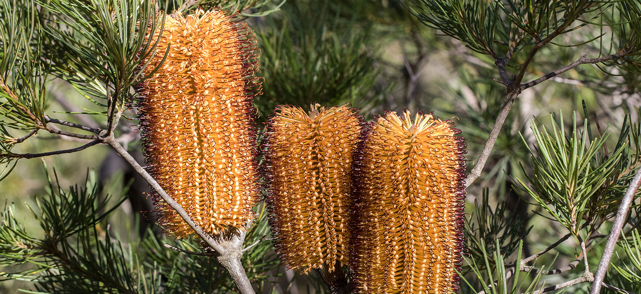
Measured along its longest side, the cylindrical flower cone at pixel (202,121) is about 16cm.
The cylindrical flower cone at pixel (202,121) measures 8cm across.
